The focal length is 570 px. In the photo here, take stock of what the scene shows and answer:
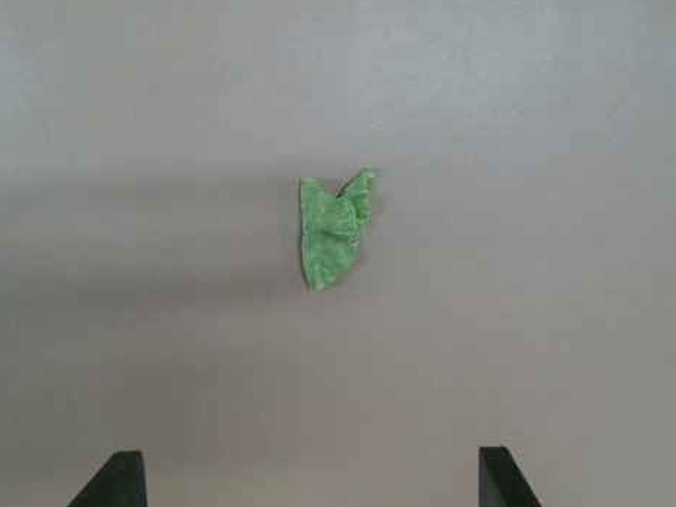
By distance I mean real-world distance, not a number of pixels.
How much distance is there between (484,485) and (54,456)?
2.177 feet

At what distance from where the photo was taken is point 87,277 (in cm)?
61.4

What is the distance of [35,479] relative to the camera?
67.4cm

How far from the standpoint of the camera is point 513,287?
612mm

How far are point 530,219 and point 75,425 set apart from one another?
22.05 inches

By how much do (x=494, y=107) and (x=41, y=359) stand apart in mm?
561

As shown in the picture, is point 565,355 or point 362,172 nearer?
point 362,172

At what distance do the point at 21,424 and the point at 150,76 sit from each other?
0.423 metres

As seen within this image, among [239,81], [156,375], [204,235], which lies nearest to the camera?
[239,81]

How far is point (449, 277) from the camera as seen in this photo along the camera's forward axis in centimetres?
61.0

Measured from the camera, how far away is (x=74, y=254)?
1.995 ft

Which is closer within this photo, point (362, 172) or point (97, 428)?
point (362, 172)

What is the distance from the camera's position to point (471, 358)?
0.632 m

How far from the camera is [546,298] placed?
2.016 feet

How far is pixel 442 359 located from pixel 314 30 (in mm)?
374

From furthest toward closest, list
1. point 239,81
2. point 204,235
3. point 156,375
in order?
point 156,375 > point 204,235 > point 239,81

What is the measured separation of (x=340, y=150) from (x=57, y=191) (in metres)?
0.297

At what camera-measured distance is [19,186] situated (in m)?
0.592

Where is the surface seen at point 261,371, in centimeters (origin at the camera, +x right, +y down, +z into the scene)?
(-8.5, 13.2, 63.8)

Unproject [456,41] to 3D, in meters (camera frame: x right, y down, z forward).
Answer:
(0.117, -0.208, 0.553)

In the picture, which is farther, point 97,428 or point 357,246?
point 97,428

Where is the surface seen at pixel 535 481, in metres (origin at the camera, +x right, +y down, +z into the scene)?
(0.236, 0.272, 0.669)

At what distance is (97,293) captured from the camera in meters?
0.618
